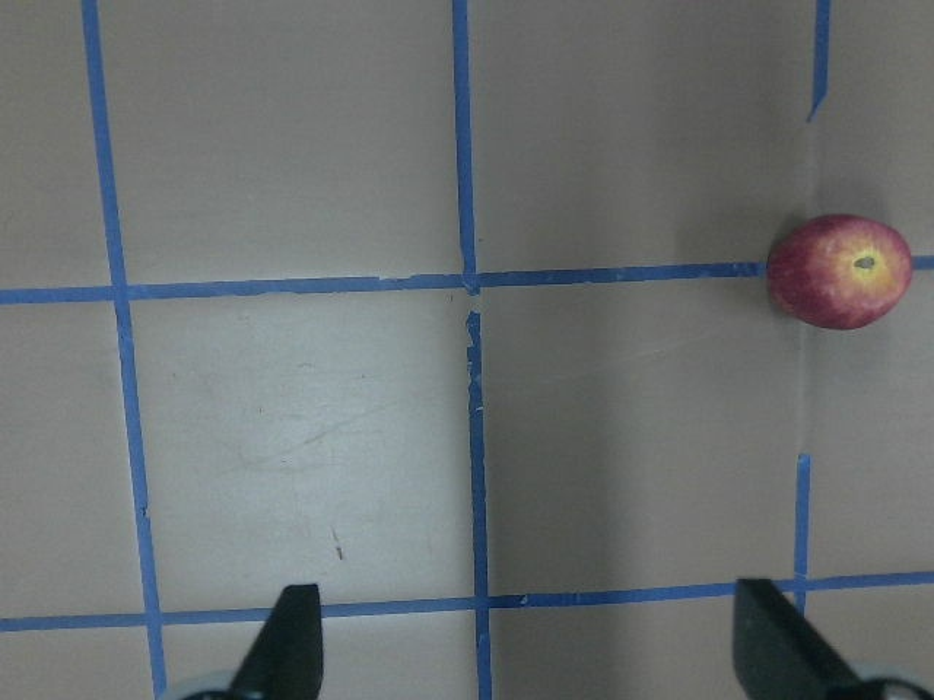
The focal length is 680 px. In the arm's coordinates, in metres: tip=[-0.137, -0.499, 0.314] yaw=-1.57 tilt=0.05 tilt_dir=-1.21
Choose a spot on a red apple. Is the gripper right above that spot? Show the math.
Red apple: at (838, 273)
Where the gripper would land: (471, 390)
Gap right in the image: about 0.226 m
Gap up in the image: about 0.077 m
Image right, in the arm's axes = (cos(yaw), sin(yaw)) = (cos(-1.57), sin(-1.57)) = (0.001, -1.000)
Image up, in the arm's axes = (-sin(yaw), cos(yaw)) = (1.000, 0.001)
Move = gap right * image right + gap up * image up = 0.226 * (0.001, -1.000) + 0.077 * (1.000, 0.001) = (0.077, -0.226) m
Target = tip + move = (-0.137, -0.499) + (0.077, -0.226) = (-0.060, -0.725) m
Distance to move = sqrt(0.077^2 + (-0.226)^2) = 0.239 m
Lined up (within 0.02 m)? 0.239 >= 0.02, so no
